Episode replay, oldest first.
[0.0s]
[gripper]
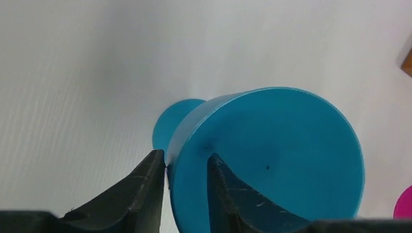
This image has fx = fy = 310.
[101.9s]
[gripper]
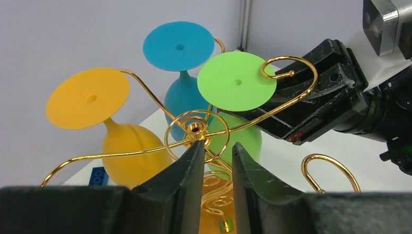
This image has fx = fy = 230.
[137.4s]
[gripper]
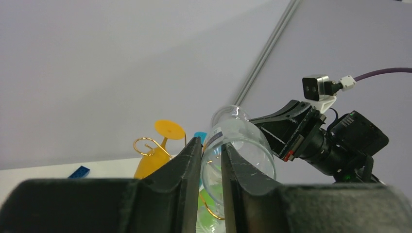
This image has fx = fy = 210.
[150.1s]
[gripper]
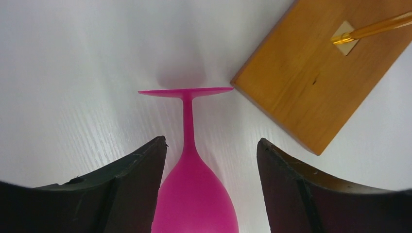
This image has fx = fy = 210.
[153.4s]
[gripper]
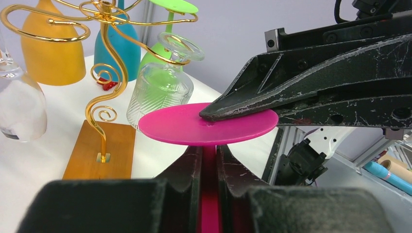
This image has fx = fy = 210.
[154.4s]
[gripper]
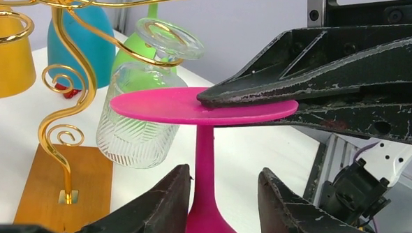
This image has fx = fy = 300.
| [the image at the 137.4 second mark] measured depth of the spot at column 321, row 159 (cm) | 36.0 |
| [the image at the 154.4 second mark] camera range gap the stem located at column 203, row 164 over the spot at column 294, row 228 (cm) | 5.8 |
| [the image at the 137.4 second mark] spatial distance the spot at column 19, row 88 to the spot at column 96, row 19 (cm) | 25.6 |
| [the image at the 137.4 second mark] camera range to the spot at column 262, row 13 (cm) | 86.6 |
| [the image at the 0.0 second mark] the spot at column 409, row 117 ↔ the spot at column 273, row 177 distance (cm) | 26.3 |
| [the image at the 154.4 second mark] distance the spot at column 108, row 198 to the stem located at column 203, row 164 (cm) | 38.5 |
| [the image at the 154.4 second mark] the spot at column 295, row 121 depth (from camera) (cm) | 13.4 |
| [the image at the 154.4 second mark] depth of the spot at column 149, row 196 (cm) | 10.0 |
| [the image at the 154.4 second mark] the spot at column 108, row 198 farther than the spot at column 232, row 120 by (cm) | 35.2 |
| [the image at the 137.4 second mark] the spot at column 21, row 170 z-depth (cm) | 60.6 |
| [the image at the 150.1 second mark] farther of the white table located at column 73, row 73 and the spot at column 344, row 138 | spot at column 344, row 138 |
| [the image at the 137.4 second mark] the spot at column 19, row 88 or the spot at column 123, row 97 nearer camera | spot at column 19, row 88 |
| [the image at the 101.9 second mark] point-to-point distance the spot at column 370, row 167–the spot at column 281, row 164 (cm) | 20.9 |
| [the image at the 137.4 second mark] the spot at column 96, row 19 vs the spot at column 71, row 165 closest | spot at column 96, row 19 |
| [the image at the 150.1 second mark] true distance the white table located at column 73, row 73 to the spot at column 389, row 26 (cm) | 26.7 |
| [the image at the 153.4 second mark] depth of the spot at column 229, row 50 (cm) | 82.8 |
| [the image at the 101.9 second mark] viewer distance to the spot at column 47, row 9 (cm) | 37.3 |
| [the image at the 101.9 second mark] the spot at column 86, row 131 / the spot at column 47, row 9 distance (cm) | 26.0 |
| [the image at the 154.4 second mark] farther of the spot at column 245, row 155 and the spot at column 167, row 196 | spot at column 245, row 155 |
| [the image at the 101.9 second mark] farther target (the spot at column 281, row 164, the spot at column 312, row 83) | spot at column 281, row 164 |
